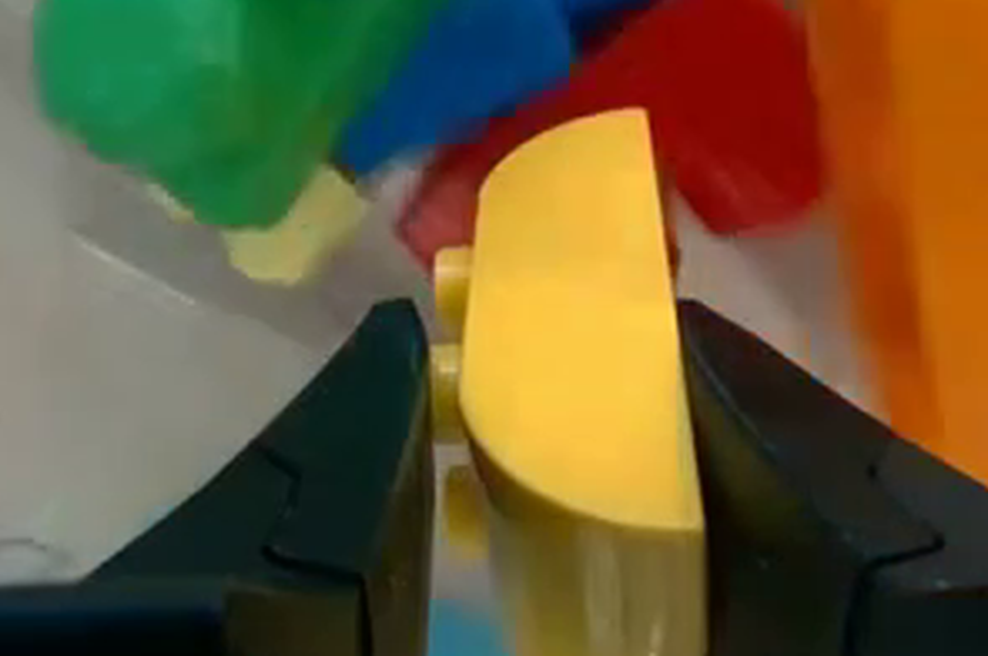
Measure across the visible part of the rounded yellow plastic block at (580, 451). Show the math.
Actual span ≈ 1.7 cm
Endpoints: (478, 465), (687, 438)
Span in pixels = √((687 - 478)² + (465 - 438)²) = 211 px
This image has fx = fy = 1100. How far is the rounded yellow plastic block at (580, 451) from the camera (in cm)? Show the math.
Depth = focal length × actual span / span in pixels = 1100 × 1.7 / 211 = 8.9 cm
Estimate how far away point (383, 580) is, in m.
0.067
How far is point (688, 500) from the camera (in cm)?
8.2
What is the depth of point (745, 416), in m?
0.079
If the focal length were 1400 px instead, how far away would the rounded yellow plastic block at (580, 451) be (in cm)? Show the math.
Depth = focal length × actual span / span in pixels = 1400 × 1.7 / 211 = 11.3 cm
